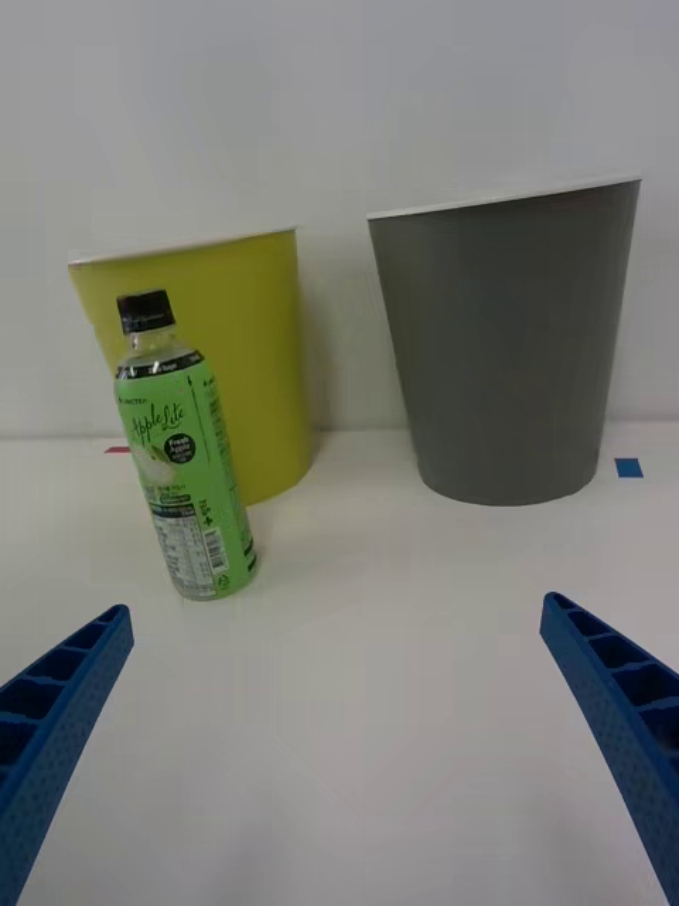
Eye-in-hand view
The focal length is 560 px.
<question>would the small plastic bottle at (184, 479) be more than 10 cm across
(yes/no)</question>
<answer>no</answer>
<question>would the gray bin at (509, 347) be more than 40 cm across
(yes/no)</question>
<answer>no</answer>
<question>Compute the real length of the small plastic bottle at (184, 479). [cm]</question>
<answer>The maximum extent of the small plastic bottle at (184, 479) is roughly 20.2 cm.</answer>
